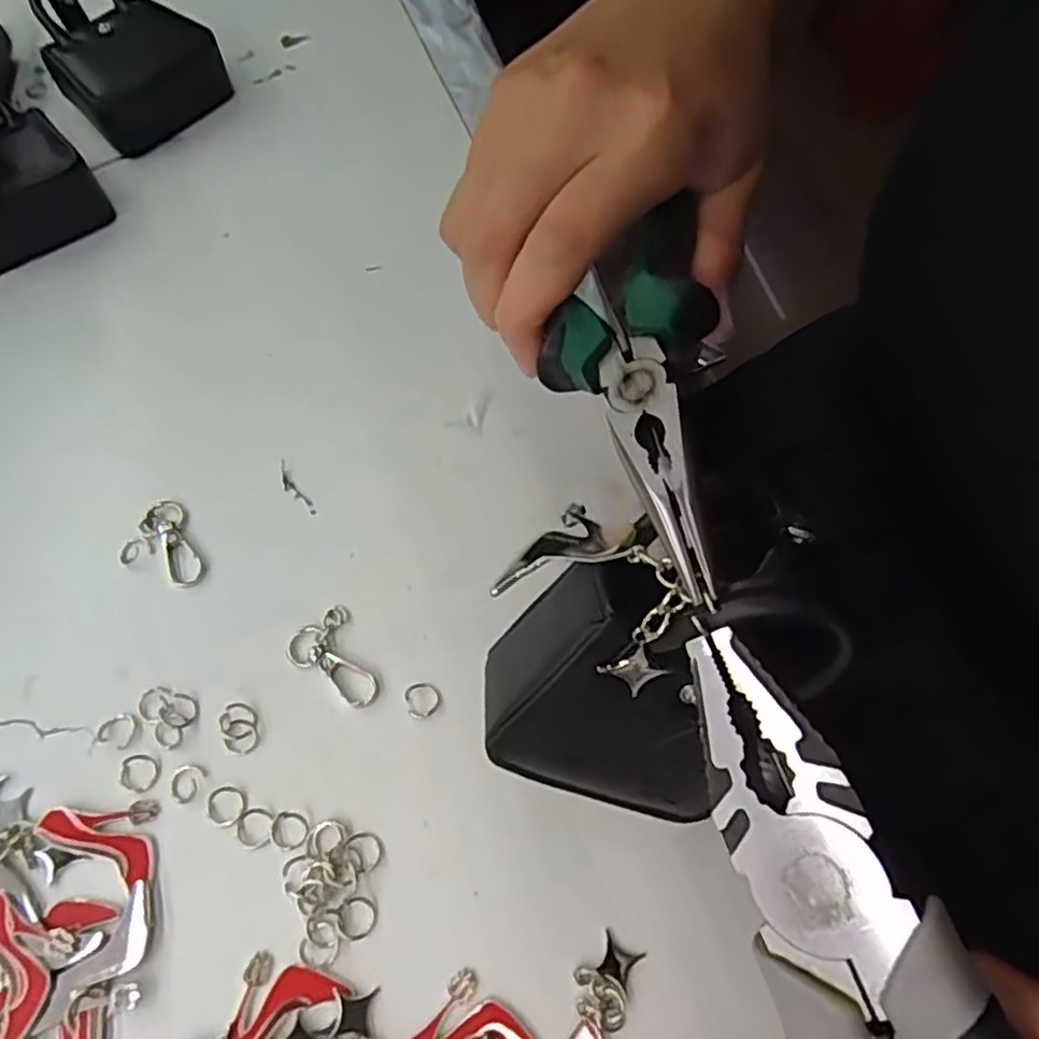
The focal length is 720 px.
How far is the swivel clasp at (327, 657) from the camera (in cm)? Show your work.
Opposite edges: (328, 610), (371, 705)
True size ≈ 3.9 cm
Apparent size = √((371 - 328)² + (705 - 610)²) = 104 px
Distance = focal length × true size / apparent size = 720 × 3.9 / 104 = 27.0 cm
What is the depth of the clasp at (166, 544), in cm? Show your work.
Opposite edges: (123, 544), (204, 578)
True size ≈ 3.5 cm
Apparent size = √((204 - 123)² + (578 - 544)²) = 88 px
Distance = focal length × true size / apparent size = 720 × 3.5 / 88 = 28.6 cm
